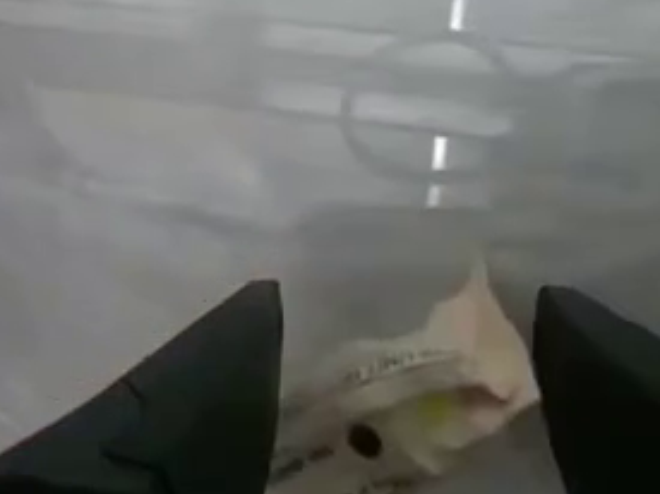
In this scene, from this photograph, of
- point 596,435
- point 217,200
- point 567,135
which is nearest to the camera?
point 596,435

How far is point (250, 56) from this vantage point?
0.126 metres

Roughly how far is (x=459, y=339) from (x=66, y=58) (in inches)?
3.38

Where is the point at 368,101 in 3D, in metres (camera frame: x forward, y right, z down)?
(0.120, 0.006, -0.023)

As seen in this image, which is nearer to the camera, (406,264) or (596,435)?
(596,435)

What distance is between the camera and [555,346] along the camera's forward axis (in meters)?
0.100

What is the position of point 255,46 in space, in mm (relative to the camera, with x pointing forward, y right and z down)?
(126, -12, -33)

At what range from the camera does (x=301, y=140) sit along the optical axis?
125mm

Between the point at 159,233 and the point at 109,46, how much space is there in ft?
0.112

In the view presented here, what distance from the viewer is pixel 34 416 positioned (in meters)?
0.148

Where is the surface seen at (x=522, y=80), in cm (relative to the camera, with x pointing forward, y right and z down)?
(11.2, 2.8, -2.4)

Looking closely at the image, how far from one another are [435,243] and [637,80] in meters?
0.037

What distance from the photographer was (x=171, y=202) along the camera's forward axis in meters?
0.134

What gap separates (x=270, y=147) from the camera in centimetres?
12.7

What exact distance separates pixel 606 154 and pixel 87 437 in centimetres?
7.8

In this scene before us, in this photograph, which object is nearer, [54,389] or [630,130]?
[630,130]

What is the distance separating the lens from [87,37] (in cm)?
13.7

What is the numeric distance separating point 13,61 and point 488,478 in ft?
0.360

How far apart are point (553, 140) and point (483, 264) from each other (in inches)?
0.82

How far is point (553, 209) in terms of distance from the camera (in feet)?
0.368

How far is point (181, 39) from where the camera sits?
13.0cm

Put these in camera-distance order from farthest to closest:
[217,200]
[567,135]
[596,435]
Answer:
1. [217,200]
2. [567,135]
3. [596,435]

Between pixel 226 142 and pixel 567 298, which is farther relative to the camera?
pixel 226 142
